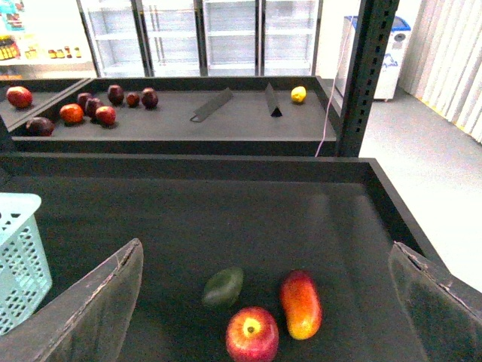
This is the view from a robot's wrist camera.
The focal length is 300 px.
1. Is the apple at column 253, row 335 less than 8.4 inches from the gripper's fingertips?
No
